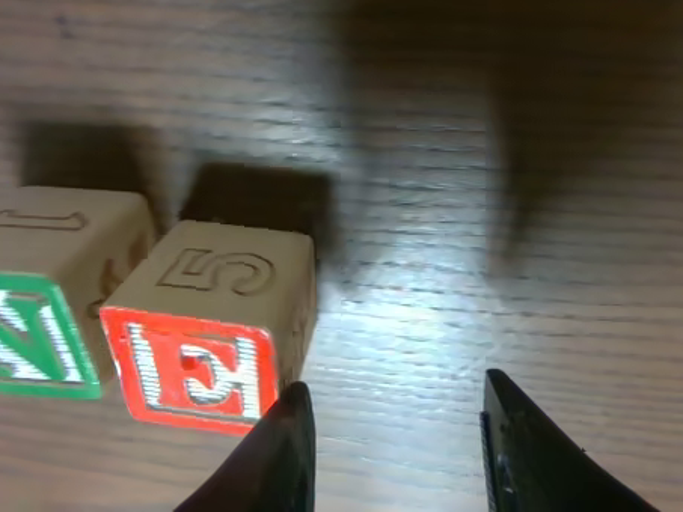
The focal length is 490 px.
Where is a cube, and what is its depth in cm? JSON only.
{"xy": [12, 280], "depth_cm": 8.0}
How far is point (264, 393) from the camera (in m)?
0.09
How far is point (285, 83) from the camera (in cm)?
8.9
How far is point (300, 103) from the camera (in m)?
0.09
